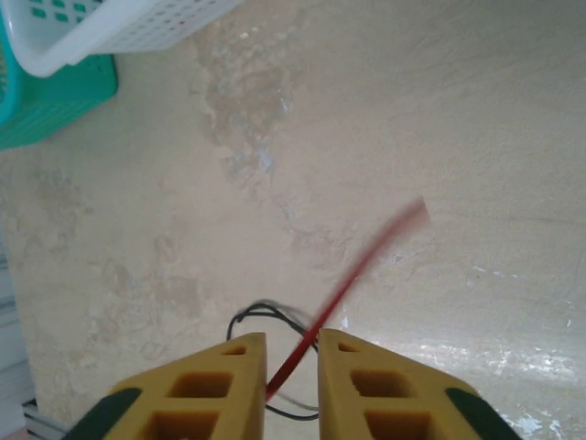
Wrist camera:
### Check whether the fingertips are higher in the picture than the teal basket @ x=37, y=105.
no

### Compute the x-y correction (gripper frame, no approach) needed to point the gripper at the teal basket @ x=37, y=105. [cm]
left 20.7 cm; up 2.4 cm

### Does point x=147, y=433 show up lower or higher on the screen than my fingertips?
lower

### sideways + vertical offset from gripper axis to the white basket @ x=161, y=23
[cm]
left 8.8 cm; up 8.1 cm

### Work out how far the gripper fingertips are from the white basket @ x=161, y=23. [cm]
23.2 cm

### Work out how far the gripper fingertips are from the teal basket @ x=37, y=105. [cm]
30.7 cm

